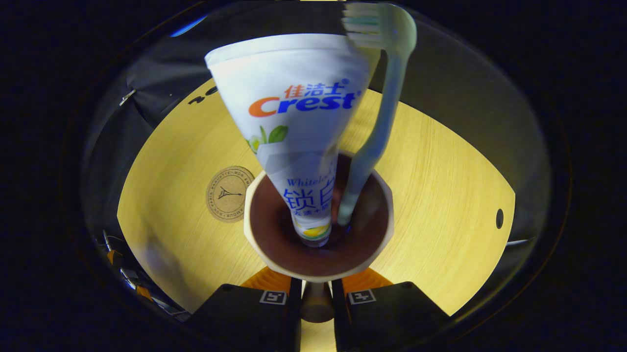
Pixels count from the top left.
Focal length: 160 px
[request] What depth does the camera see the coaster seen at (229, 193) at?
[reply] 212 mm
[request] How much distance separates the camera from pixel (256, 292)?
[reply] 61 mm
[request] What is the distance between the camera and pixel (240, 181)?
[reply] 217 mm
